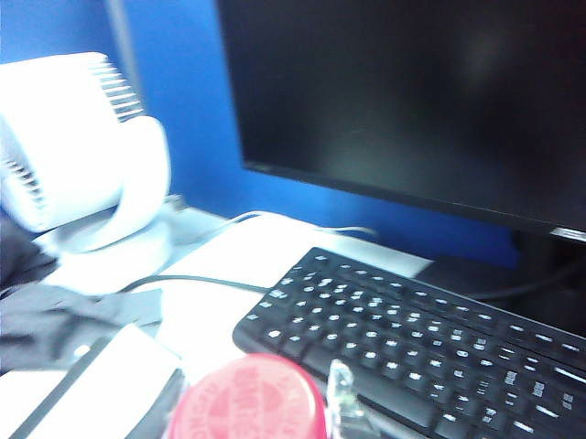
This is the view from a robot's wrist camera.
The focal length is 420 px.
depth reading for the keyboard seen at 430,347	34.6 cm
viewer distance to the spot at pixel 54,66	46.5 cm
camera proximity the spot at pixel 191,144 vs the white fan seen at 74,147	the white fan seen at 74,147
